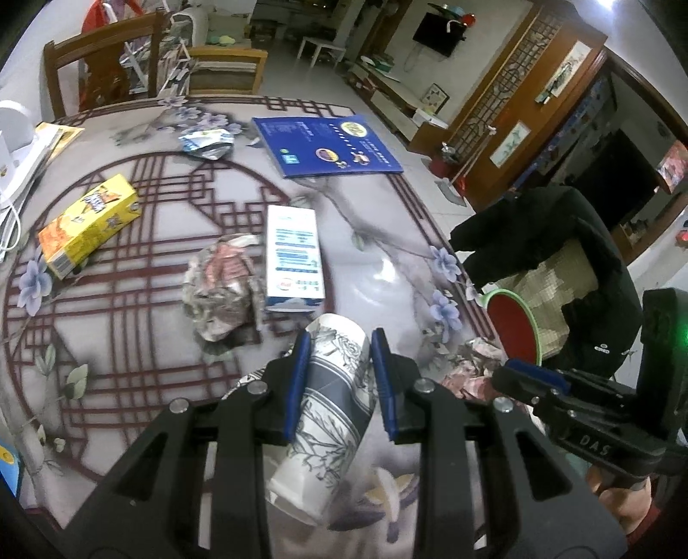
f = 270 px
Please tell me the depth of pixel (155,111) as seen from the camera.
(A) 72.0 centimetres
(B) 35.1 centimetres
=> B
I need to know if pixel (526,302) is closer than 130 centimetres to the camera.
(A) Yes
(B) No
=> A
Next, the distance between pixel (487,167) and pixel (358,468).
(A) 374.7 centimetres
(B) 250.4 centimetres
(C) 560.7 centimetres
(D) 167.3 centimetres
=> B
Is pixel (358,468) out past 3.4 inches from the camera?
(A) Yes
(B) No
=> A
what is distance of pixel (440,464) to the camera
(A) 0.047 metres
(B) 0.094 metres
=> A
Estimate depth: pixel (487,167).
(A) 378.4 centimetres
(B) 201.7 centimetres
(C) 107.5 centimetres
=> B
